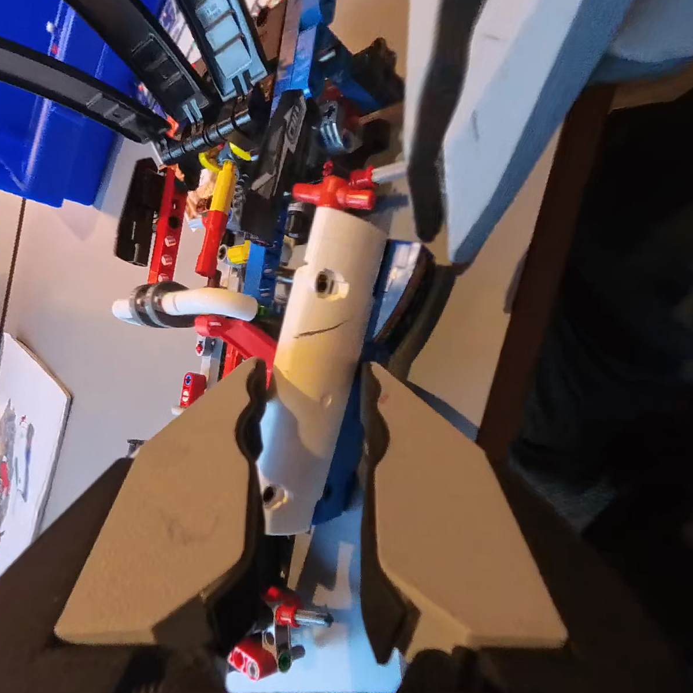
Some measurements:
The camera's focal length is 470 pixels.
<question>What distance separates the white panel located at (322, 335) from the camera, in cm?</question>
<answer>13.7</answer>
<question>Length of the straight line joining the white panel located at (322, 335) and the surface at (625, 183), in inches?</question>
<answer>8.8</answer>
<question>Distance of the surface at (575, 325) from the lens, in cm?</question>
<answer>34.5</answer>
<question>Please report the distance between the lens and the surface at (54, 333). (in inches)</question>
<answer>16.0</answer>
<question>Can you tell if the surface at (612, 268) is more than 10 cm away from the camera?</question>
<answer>yep</answer>
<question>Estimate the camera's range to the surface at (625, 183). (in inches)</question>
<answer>10.8</answer>
